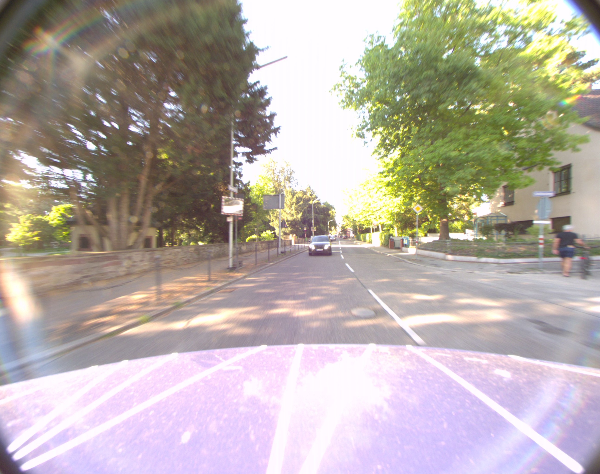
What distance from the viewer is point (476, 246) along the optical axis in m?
12.6

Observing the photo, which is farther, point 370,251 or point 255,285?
point 370,251

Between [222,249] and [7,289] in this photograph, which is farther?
[222,249]

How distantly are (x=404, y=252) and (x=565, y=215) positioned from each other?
31.3 ft

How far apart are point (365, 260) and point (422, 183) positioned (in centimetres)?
732

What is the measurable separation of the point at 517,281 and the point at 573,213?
36.4 ft

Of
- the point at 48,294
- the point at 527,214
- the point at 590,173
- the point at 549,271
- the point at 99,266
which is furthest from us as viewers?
the point at 527,214

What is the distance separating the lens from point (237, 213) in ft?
29.0

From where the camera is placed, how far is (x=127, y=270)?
7.69 meters

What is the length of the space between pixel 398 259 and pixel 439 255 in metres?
2.38

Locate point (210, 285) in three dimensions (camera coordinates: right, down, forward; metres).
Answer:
(-3.01, 1.52, 7.03)

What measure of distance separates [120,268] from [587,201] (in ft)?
76.3

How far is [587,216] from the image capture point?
12.0m

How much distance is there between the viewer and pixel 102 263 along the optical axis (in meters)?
6.89

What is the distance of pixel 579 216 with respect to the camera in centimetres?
1233

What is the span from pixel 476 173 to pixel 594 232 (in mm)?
8521

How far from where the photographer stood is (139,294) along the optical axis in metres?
5.96

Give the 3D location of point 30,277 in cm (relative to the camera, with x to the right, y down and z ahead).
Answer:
(-680, 97, 529)

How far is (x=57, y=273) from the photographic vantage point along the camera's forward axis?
19.0 ft

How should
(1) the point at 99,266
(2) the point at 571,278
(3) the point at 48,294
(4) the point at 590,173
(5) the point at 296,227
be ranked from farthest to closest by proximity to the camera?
(5) the point at 296,227 → (4) the point at 590,173 → (2) the point at 571,278 → (1) the point at 99,266 → (3) the point at 48,294

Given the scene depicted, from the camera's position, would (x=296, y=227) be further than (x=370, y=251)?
Yes

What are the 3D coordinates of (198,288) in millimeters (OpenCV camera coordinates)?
(-3226, 1531, 6591)

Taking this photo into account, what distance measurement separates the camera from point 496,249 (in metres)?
11.3
